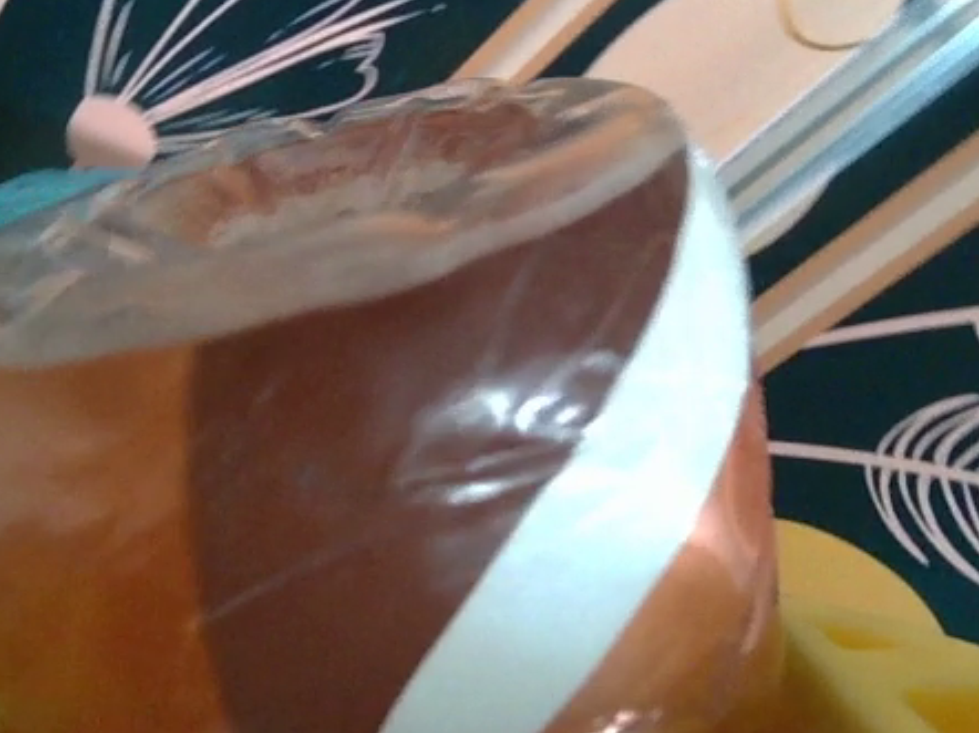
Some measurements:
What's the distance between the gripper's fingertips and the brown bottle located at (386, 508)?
Around 4.3 centimetres.

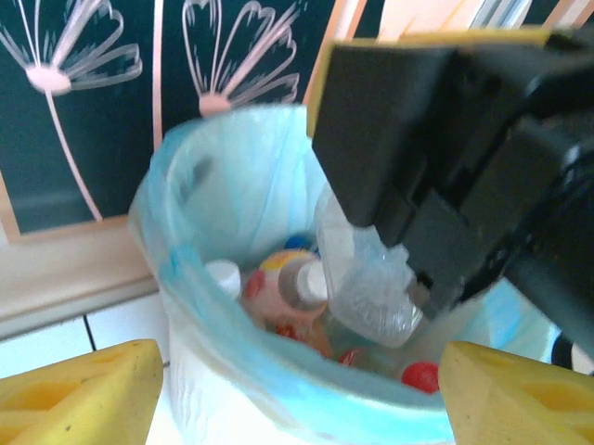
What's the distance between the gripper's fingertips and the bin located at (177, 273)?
Around 9.8 centimetres.

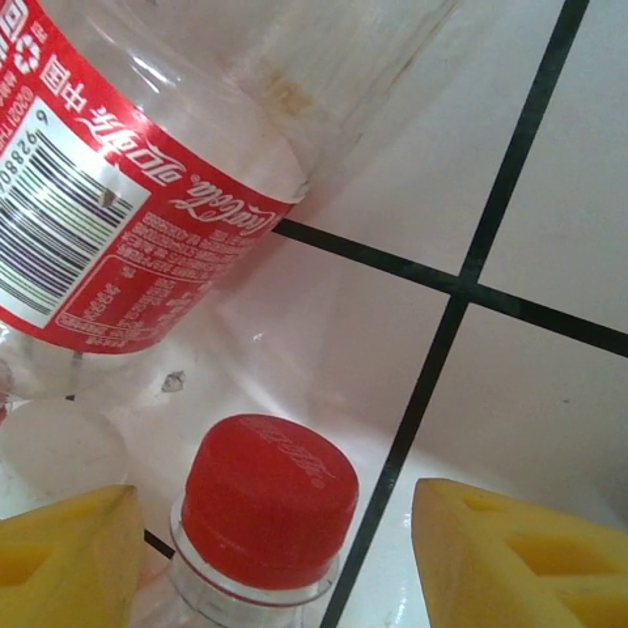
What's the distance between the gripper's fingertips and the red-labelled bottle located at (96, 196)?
Around 6.1 centimetres.

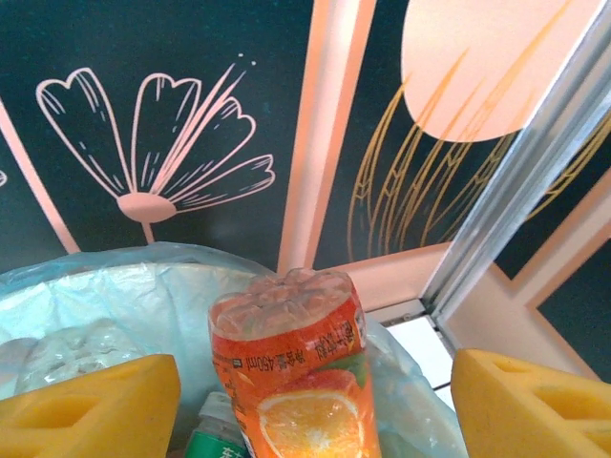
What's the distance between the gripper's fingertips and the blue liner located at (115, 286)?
Around 13.9 centimetres.

